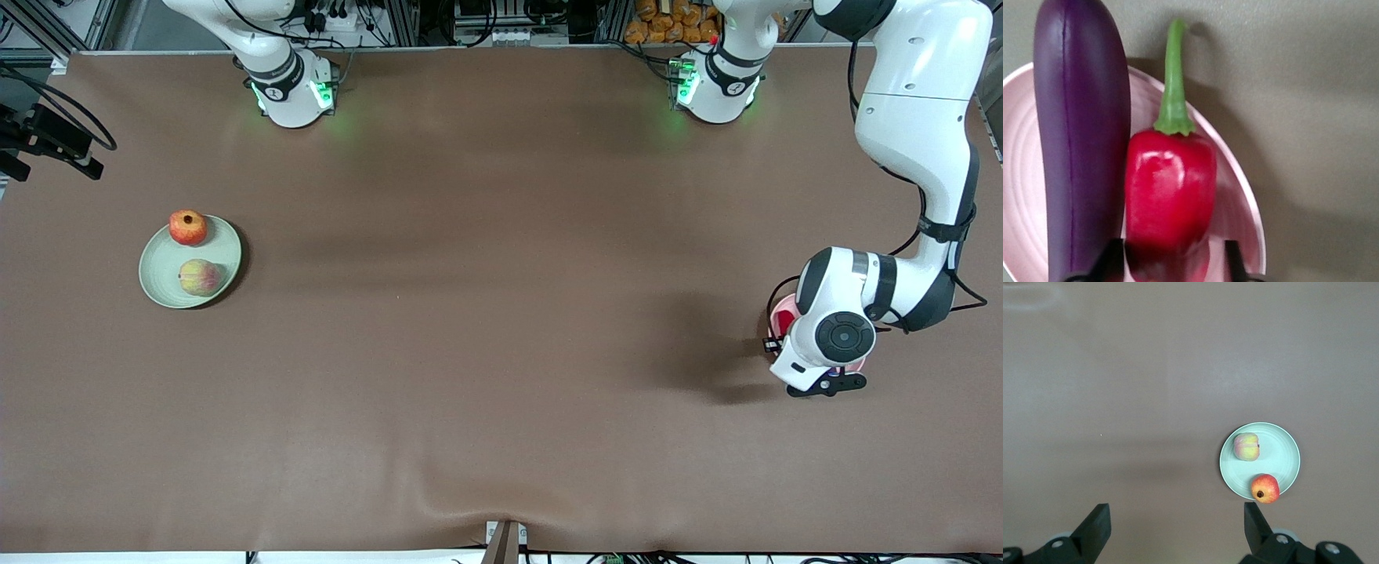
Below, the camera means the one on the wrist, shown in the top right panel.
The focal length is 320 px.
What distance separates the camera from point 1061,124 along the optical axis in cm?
12.4

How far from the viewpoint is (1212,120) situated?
0.556 feet

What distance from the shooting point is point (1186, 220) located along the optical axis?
0.436 feet

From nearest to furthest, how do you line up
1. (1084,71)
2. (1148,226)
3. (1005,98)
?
(1084,71)
(1148,226)
(1005,98)

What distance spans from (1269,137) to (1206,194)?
0.049 m

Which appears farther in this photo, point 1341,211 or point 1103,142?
point 1341,211

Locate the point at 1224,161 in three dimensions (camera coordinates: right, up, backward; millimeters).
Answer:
(15, -10, -150)

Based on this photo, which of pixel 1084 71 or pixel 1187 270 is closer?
pixel 1084 71

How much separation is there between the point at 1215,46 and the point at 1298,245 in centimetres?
11.3

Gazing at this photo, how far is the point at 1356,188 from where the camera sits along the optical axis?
153mm

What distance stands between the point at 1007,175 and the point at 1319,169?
0.654 feet

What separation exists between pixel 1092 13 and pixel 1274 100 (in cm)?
9.0

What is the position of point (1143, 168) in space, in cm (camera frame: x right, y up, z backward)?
(-1.9, -1.1, -13.1)

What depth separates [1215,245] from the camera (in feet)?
0.581

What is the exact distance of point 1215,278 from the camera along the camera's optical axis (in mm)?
182

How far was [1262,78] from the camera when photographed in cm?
15.5

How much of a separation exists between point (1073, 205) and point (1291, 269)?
0.397ft

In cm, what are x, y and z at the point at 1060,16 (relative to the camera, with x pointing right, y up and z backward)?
(-4.4, 4.2, -10.8)

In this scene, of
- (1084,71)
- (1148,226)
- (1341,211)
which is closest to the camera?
(1084,71)

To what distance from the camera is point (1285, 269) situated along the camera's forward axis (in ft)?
0.585

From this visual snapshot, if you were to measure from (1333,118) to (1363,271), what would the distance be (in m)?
0.082

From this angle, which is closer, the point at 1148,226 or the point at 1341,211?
the point at 1148,226

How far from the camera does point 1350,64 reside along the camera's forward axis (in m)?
0.140
